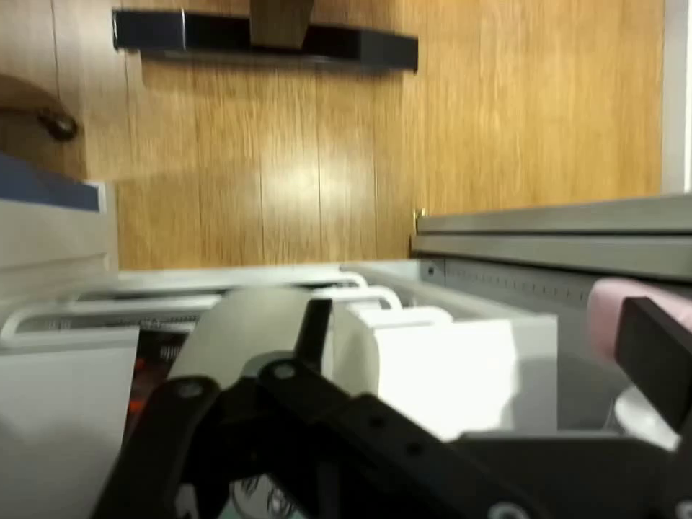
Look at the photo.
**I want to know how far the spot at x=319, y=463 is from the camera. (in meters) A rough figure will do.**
0.10

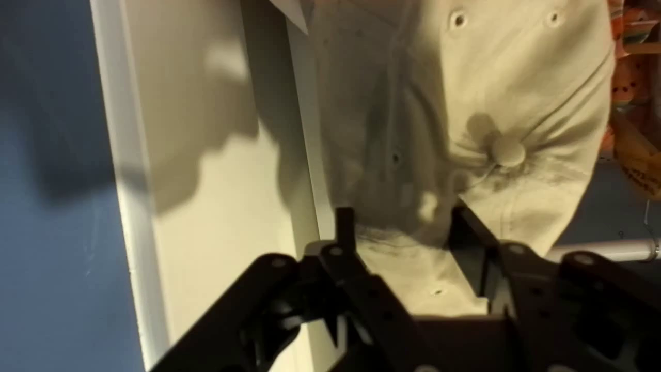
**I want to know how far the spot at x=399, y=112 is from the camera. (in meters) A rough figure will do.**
0.15

